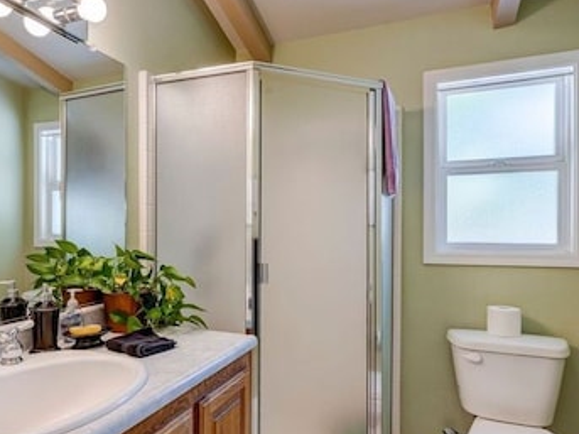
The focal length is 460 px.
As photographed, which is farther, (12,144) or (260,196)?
(260,196)

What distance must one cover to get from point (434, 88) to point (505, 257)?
0.88 meters

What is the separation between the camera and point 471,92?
2490mm

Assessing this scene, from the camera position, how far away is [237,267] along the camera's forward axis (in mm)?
1731

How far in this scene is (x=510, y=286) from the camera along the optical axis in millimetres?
2295

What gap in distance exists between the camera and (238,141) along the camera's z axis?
1.77 m

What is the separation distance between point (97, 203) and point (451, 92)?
180 cm

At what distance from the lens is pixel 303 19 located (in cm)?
250

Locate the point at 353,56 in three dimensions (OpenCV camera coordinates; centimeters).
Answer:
(31, -82, 261)

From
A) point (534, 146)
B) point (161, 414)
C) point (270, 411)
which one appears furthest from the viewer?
point (534, 146)

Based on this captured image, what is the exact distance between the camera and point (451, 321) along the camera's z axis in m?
2.34

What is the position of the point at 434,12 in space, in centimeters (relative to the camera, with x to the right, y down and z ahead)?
(67, -96, 249)

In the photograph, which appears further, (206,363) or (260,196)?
(260,196)

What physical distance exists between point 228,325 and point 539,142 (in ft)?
5.62

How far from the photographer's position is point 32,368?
41.2 inches

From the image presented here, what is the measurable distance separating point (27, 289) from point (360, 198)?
128 centimetres

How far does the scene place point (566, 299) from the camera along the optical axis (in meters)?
2.23

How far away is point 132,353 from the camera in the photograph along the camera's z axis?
3.92 feet

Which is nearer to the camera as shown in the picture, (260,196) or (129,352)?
(129,352)

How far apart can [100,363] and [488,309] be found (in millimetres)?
1762

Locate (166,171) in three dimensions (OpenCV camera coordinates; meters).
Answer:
(-0.50, -0.18, 1.83)

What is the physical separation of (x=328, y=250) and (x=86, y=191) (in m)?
0.94

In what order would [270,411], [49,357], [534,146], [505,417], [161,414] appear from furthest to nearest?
[534,146], [505,417], [270,411], [49,357], [161,414]
